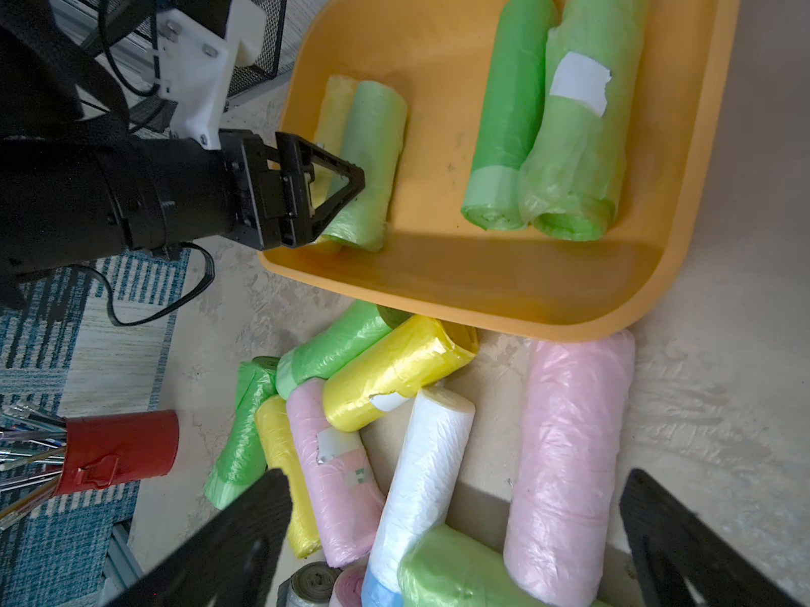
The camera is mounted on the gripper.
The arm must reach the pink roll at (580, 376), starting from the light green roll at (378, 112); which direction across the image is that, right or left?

right

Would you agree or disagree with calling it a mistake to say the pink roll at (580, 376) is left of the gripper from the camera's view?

agree

